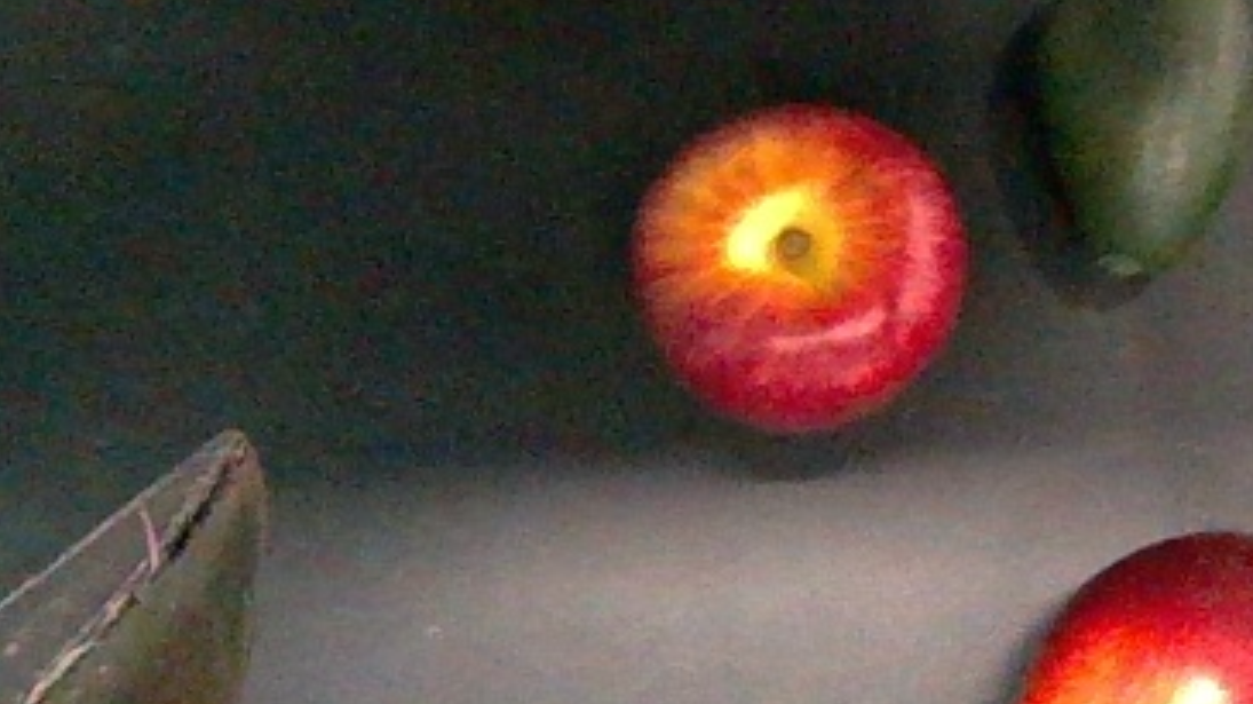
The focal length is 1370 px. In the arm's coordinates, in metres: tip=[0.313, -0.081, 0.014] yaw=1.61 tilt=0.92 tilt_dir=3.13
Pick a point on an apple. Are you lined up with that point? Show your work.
Apple: pixel (798, 238)
Going straight down, the gripper lands at: (668, 666)
Gap right in the picture ≈ 0.023 m
Gap up in the picture ≈ 0.084 m
Picture right, in the arm's axes = (cos(yaw), sin(yaw)) = (cos(1.61), sin(1.61)) = (-0.039, 0.999)
Picture up, in the arm's axes = (-sin(yaw), cos(yaw)) = (-0.999, -0.039)
Move = gap right * picture right + gap up * picture up = 0.023 * (-0.039, 0.999) + 0.084 * (-0.999, -0.039) = (-0.085, 0.020) m
Target = tip + move = (0.313, -0.081) + (-0.085, 0.020) = (0.228, -0.061) m
Distance to move = sqrt((-0.085)^2 + 0.020^2) = 0.087 m
Lined up (within 0.02 m)? 0.087 >= 0.02, so no
